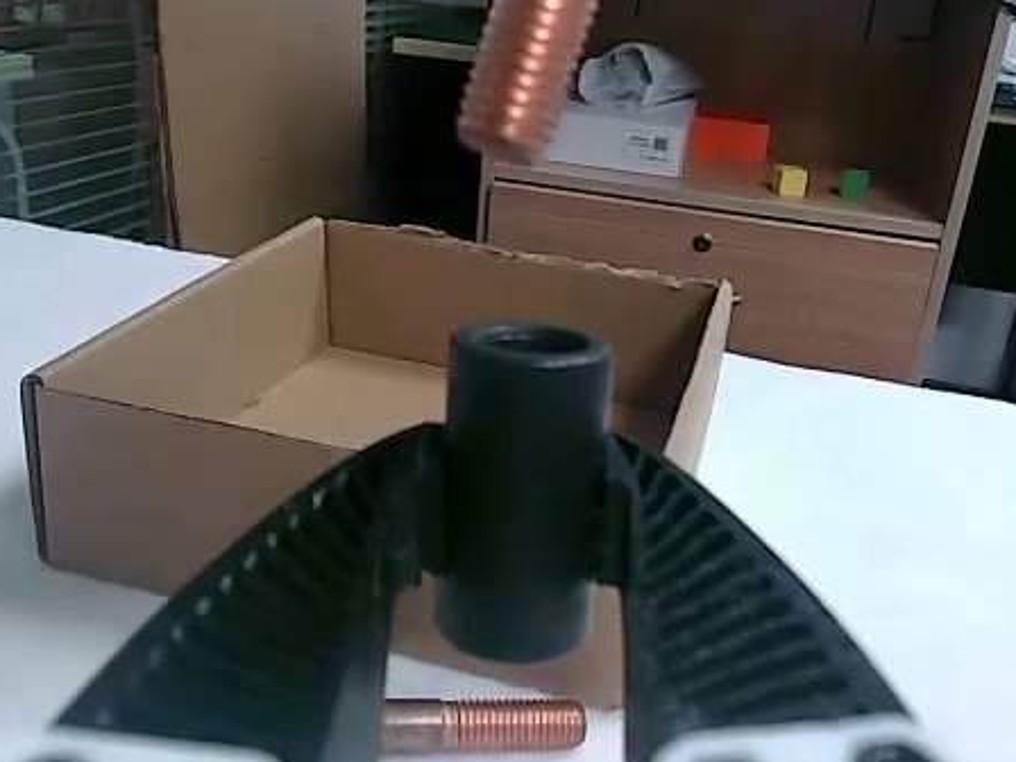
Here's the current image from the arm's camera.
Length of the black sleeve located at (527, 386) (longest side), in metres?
0.042
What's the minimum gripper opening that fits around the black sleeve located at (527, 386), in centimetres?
2.0
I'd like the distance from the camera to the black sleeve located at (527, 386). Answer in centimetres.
11.8
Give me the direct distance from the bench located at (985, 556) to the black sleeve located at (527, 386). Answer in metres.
0.242
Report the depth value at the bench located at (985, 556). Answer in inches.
12.2
